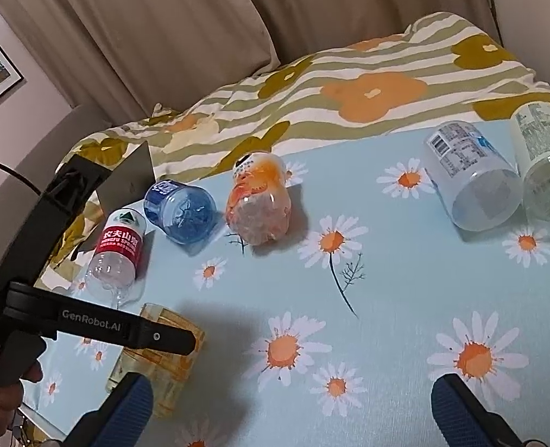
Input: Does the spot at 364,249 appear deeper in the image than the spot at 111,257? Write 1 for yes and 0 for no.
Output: 0
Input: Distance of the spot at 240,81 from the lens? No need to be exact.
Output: 1496 millimeters
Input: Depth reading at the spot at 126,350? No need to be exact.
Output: 218 millimeters
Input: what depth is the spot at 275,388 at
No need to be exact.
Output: 210 millimeters
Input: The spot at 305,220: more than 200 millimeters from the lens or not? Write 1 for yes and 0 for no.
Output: 1
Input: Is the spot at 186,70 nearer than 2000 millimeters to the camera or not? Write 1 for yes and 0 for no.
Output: 1
